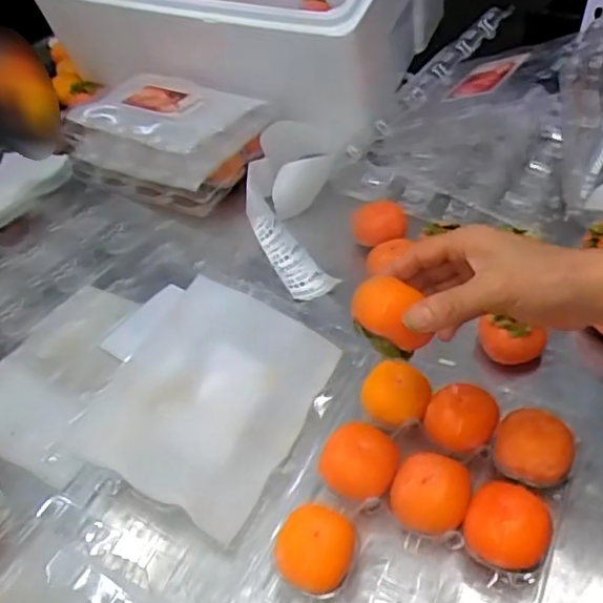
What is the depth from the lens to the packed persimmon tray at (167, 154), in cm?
73.5
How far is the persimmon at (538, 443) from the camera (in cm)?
46.2
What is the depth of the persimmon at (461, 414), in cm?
47.9
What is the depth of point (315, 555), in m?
0.400
